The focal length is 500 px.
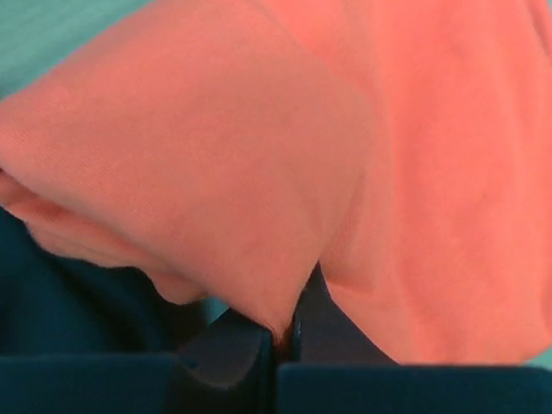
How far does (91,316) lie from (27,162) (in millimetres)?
111

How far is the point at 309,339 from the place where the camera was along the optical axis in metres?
0.08

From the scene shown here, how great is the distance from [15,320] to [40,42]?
0.401 feet

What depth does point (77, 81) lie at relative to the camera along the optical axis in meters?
0.10

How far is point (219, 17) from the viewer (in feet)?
0.41

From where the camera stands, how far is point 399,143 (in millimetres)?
183

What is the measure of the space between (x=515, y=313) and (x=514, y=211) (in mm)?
41

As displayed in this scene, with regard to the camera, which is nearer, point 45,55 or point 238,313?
point 238,313

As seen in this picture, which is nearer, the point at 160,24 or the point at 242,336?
the point at 242,336

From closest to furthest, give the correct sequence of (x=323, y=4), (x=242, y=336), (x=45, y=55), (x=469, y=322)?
(x=242, y=336) → (x=323, y=4) → (x=469, y=322) → (x=45, y=55)

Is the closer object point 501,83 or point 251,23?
point 251,23

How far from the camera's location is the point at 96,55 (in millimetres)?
110

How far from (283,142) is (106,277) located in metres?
0.11

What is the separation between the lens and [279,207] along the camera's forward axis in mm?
111

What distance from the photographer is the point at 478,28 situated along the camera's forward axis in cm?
19.9

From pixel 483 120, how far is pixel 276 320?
14.5cm

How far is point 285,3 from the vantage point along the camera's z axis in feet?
0.47

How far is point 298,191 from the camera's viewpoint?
11.6cm

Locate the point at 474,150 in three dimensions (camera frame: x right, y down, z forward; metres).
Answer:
(0.080, -0.023, 0.196)

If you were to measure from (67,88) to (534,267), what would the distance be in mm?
185

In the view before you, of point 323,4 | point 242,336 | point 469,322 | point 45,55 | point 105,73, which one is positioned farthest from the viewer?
point 45,55

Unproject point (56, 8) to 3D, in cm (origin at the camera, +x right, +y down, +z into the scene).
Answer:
(-9.8, -8.9, 22.9)

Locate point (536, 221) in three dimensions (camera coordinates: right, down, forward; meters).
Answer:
(0.111, 0.006, 0.204)
